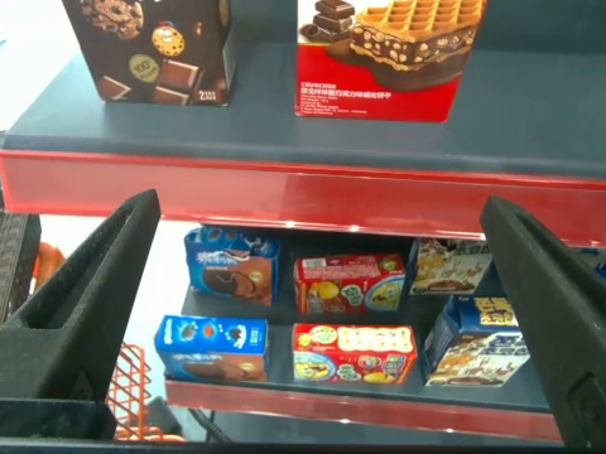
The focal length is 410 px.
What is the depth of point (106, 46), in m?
0.244
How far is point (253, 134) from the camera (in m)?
0.247
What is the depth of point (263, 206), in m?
0.252
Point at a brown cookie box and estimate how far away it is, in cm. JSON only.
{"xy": [173, 69], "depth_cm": 25.2}
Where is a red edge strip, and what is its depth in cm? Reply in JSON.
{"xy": [224, 397], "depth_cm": 54.4}
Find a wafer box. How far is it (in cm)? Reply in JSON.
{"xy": [383, 48], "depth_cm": 22.0}
